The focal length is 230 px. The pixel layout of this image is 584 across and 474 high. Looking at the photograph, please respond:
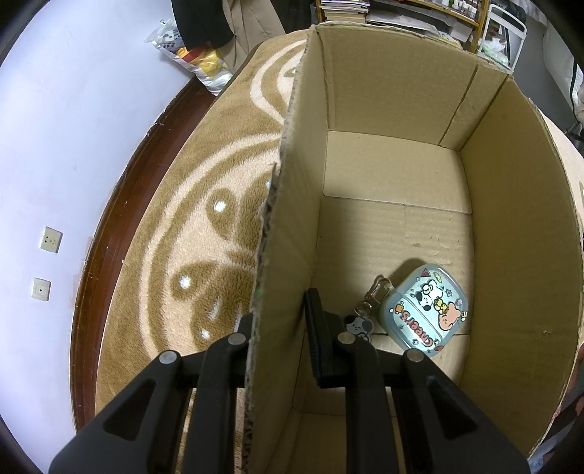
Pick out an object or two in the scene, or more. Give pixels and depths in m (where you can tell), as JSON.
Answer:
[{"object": "pale blue cartoon earbud case", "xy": [427, 310], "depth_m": 0.109}, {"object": "open cardboard box", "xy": [288, 204]}, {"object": "keyring clip", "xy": [372, 295]}]

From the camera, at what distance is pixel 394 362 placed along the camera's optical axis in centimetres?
6.8

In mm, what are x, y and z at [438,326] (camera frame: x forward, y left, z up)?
(104, -89, -53)

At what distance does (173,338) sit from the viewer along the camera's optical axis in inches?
6.75

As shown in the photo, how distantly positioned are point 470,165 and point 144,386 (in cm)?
25.9

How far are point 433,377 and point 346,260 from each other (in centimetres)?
10.5

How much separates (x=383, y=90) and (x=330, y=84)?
39mm

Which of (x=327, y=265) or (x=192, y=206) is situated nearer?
(x=327, y=265)

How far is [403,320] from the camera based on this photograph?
11.2 cm

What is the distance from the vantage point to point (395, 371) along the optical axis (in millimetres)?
64

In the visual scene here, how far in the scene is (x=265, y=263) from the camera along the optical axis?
62 mm

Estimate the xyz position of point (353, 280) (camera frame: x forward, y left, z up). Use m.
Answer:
(0.149, -0.044, -0.029)

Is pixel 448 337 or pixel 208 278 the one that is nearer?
pixel 448 337

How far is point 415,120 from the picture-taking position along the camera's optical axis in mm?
146

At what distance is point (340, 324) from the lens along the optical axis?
0.090 metres

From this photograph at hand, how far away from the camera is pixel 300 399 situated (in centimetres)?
13.0

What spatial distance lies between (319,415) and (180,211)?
0.221 metres

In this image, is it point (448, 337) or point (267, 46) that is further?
point (267, 46)
